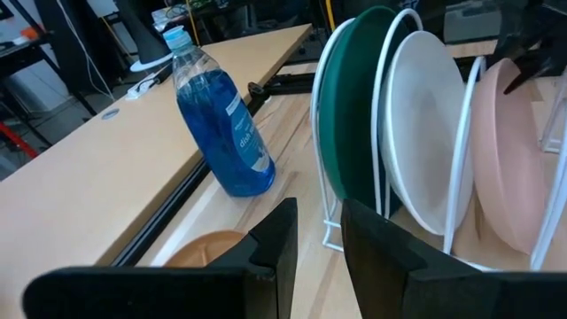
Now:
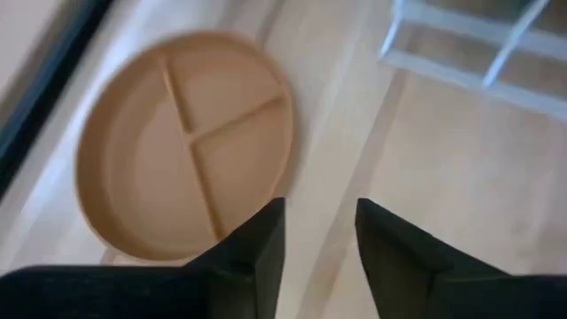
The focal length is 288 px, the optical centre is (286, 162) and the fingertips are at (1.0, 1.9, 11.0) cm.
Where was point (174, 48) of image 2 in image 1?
[210, 239]
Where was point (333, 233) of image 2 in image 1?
out of view
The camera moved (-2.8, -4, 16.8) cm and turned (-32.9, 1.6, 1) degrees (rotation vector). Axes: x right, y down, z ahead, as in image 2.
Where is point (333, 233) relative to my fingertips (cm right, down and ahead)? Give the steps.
Match in image 1: out of view, so can't triangulate
Depth ≈ 19.8 cm
Right of the camera = (x − centre x) × depth / focal length = (333 − 286) × 19.8 / 288 = 3.2 cm
Down from the camera = (y − centre y) × depth / focal length = (233 − 162) × 19.8 / 288 = 4.9 cm
Offset = (right, down, depth) − fingertips = (3.2, 4.9, 19.8) − (1.0, 1.9, 11.0) = (2.2, 3.0, 8.8) cm
Between the fingers? no
